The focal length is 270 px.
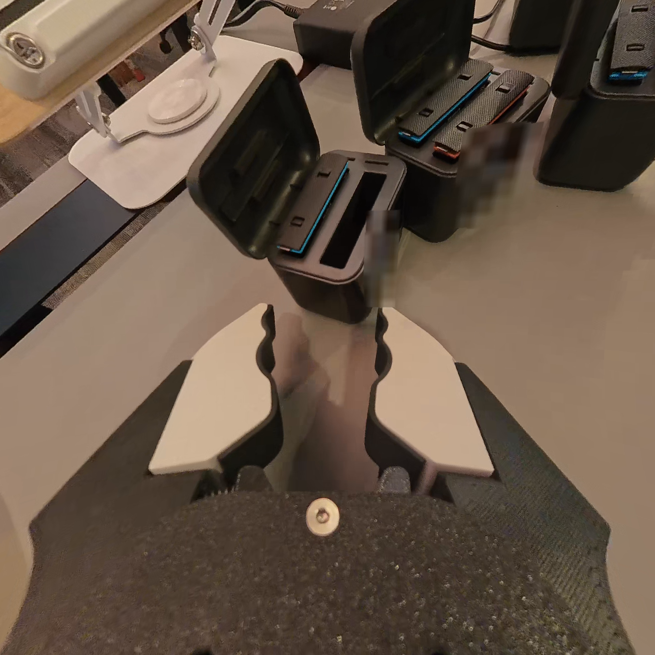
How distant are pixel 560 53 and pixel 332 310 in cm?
15.5

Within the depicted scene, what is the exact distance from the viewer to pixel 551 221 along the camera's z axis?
15.9 cm

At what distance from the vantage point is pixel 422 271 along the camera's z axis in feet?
0.537

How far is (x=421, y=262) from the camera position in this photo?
166mm

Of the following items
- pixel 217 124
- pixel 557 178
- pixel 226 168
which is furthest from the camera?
pixel 217 124

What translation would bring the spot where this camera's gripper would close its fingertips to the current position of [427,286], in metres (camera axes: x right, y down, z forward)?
(0.059, -0.015, 0.016)

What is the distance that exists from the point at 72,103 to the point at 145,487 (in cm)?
293.2

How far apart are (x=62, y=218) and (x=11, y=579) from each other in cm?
26.8

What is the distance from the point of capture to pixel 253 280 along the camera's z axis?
185mm

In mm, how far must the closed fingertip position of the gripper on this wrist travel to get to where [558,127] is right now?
158

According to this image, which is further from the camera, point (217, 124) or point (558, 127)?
point (217, 124)

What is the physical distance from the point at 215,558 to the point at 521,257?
0.185m

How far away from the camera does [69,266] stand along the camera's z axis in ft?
0.739

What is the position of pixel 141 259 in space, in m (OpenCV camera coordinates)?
(-0.145, -0.053, 0.213)

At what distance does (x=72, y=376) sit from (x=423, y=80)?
0.908 feet

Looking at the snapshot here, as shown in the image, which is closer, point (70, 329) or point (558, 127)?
point (558, 127)

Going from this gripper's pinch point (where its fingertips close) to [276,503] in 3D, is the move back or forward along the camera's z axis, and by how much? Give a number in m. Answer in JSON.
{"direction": "back", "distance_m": 0.093}

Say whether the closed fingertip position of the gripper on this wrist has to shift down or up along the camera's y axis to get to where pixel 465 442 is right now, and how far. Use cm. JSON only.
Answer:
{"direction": "down", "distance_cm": 3.7}

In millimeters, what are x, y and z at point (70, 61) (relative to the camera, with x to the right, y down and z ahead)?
(-122, -126, 130)

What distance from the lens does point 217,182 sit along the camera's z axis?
0.104 metres

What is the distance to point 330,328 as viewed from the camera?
16.2cm

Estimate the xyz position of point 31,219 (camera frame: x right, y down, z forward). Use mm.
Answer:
(-282, -103, 262)

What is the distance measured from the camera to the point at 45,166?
162.6 centimetres

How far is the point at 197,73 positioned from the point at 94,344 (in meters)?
0.295

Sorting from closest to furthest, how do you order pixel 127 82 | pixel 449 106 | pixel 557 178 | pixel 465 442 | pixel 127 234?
pixel 465 442, pixel 449 106, pixel 557 178, pixel 127 234, pixel 127 82

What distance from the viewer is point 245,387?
81mm

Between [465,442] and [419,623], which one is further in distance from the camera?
[465,442]
